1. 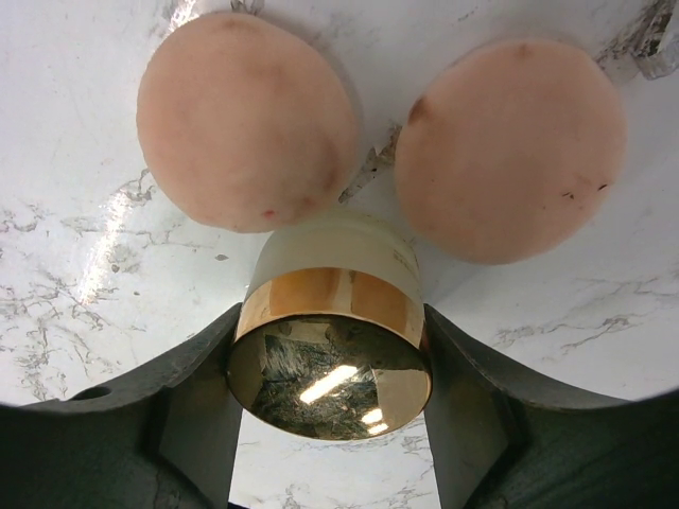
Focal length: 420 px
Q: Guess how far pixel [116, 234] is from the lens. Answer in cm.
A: 14.4 centimetres
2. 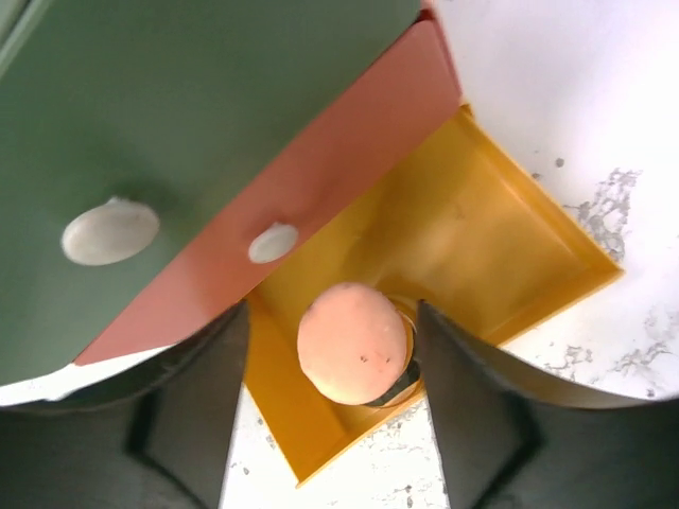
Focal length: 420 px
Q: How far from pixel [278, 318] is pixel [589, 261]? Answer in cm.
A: 19.0 centimetres
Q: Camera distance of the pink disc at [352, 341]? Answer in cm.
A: 20.2 centimetres
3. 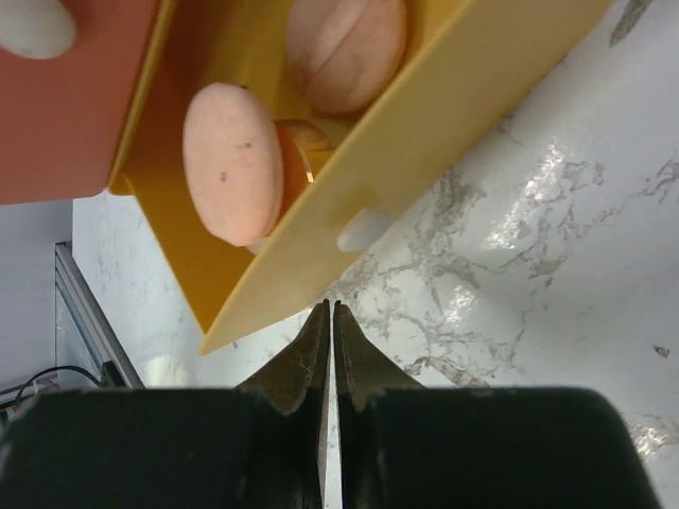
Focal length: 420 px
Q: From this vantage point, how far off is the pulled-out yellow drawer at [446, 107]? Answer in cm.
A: 11.2 centimetres
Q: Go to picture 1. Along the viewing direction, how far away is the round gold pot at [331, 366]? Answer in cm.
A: 10.9 centimetres
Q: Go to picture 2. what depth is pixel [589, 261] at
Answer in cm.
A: 20.5 centimetres
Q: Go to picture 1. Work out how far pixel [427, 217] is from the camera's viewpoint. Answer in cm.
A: 11.4 centimetres
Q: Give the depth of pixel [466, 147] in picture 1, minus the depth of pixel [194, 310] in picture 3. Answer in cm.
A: -9.1 centimetres
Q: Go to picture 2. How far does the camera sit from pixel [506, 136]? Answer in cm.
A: 23.6 centimetres
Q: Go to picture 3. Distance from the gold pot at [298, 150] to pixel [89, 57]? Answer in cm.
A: 7.8 centimetres
